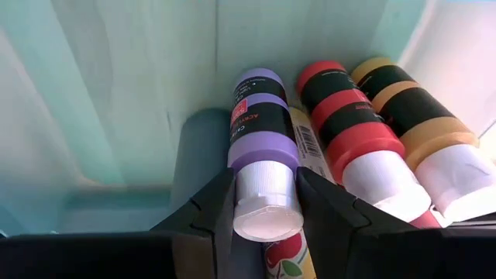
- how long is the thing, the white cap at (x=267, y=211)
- 3.2 cm
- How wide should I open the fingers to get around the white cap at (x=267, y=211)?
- 2.3 cm
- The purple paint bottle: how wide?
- 3.0 cm
